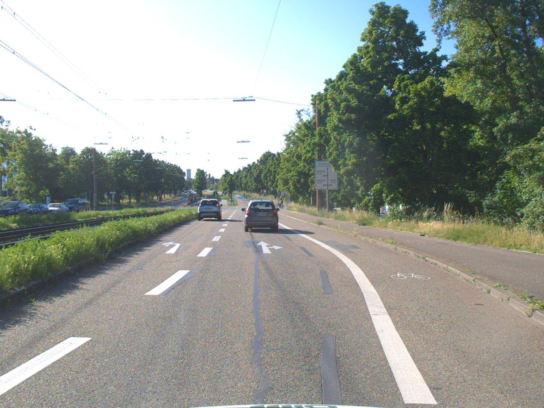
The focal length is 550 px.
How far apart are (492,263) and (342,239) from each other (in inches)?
335

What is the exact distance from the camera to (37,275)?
9.69 metres

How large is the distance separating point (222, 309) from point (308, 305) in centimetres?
134

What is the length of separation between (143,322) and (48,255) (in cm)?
401

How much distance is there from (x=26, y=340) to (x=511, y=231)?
48.8ft

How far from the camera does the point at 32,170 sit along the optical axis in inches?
2674

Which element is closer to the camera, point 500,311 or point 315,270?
point 500,311

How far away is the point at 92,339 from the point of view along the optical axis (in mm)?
6202

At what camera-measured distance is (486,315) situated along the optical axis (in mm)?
7585

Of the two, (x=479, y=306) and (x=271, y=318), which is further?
(x=479, y=306)

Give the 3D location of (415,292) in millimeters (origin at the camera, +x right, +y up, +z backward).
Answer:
(2454, -1441, -9432)

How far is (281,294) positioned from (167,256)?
653cm

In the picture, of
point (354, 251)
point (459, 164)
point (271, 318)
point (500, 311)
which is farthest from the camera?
point (459, 164)

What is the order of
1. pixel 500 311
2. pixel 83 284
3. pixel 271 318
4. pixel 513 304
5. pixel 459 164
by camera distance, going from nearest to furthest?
pixel 271 318 < pixel 500 311 < pixel 513 304 < pixel 83 284 < pixel 459 164

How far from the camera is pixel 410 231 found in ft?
77.5

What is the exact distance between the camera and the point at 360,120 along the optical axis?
29424 millimetres

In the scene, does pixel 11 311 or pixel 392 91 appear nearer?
pixel 11 311

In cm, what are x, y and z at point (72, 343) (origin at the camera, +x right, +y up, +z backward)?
(-218, -146, -600)

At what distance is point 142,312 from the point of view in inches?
302

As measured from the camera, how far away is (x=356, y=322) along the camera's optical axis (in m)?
7.09

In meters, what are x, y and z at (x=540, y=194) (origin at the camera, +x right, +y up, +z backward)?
(8.48, 0.27, -17.50)

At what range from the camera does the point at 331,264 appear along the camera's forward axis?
13056 mm

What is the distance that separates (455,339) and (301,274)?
535cm
